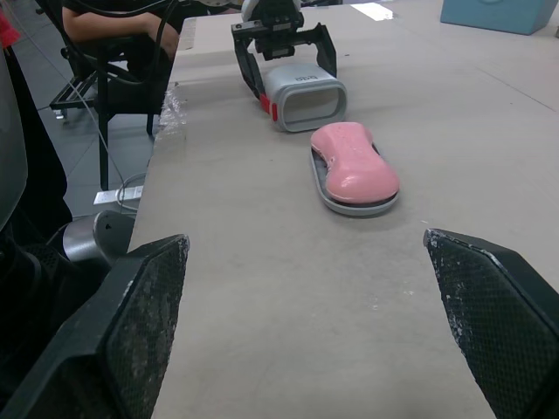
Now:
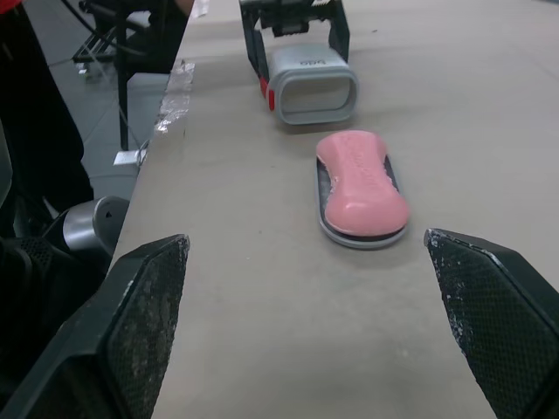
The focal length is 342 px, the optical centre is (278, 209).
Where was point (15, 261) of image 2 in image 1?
[22, 266]
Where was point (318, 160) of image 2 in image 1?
[313, 149]
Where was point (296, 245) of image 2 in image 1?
[302, 217]
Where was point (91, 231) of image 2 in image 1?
[91, 243]
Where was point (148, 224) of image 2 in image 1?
[162, 210]
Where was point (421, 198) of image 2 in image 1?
[406, 175]
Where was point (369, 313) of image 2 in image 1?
[375, 262]
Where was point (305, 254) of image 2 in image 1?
[311, 223]
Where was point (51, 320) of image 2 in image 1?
[57, 326]
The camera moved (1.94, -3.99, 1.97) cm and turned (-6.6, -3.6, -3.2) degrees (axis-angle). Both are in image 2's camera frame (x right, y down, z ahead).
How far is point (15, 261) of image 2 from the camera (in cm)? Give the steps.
In image 1: (22, 266)
Lens distortion: small
With the camera's turn undone = (22, 266) rotated by (6.6, 3.6, 3.2) degrees = (55, 212)
Shift in y = 212 − 261 = -49 px
Pixels from centre = 212 − 209 = 3 px
Depth = (focal length × move down − pixels from centre × move ahead) / shift = (342 × (-3.99) − 3 × 1.97) / (-49) = (-1364.58 − 5.91) / (-49) = -1370.49 / (-49) = 28.0 cm
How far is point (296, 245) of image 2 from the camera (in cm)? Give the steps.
In image 1: (302, 217)
Lens distortion: small
With the camera's turn undone = (302, 217) rotated by (6.6, 3.6, 3.2) degrees = (324, 179)
Shift in y = 179 − 245 = -66 px
Pixels from centre = 179 − 209 = -30 px
Depth = (focal length × move down − pixels from centre × move ahead) / shift = (342 × (-3.99) − (-30) × 1.97) / (-66) = (-1364.58 − (-59.1)) / (-66) = -1305.48 / (-66) = 19.8 cm
